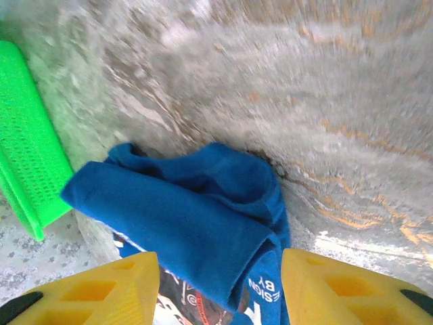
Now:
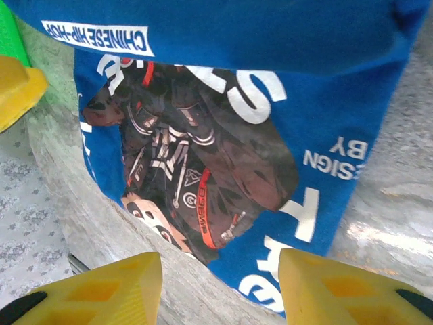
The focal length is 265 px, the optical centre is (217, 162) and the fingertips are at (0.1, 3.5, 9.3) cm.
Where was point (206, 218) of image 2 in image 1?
[204, 312]
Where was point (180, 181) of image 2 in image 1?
[184, 286]
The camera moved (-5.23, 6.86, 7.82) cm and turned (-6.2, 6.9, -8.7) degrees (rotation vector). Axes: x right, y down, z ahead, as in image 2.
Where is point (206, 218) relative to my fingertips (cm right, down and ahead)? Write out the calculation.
Same point in image 1: (204, 312)
Lens distortion: small
Corrected for the turn = (204, 312) rotated by (6.2, -6.9, 8.7) degrees = (153, 273)
Disparity in y = 273 - 218 = 55 px
Pixels from centre = 273 - 162 = 111 px
Depth = (focal length · move down - pixels from centre · move ahead) / disparity = (265 · 6.86 - 111 · 7.82) / 55 = (1817.9 - 868.02) / 55 = 949.88 / 55 = 17.3 cm
Right of the camera = (x - centre x) · depth / focal length = (206 - 217) · 17.3 / 265 = -0.7 cm
Down from the camera = (y - centre y) · depth / focal length = (218 - 162) · 17.3 / 265 = 3.7 cm
Offset = (right, down, depth) - fingertips = (-0.7, 3.7, 17.3) - (0.1, 3.5, 9.3) = (-0.8, 0.2, 8.0) cm
Between the fingers? no
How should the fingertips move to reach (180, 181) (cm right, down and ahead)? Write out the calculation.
Same point in image 1: (184, 286)
Lens distortion: small
Corrected for the turn = (184, 286) rotated by (6.2, -6.9, 8.7) degrees = (137, 247)
Disparity in y = 247 - 181 = 66 px
Pixels from centre = 247 - 162 = 85 px
Depth = (focal length · move down - pixels from centre · move ahead) / disparity = (265 · 6.86 - 85 · 7.82) / 66 = (1817.9 - 664.7) / 66 = 1153.2 / 66 = 17.5 cm
Right of the camera = (x - centre x) · depth / focal length = (180 - 217) · 17.5 / 265 = -2.4 cm
Down from the camera = (y - centre y) · depth / focal length = (181 - 162) · 17.5 / 265 = 1.3 cm
Offset = (right, down, depth) - fingertips = (-2.4, 1.3, 17.5) - (0.1, 3.5, 9.3) = (-2.5, -2.2, 8.2) cm
Between the fingers? no
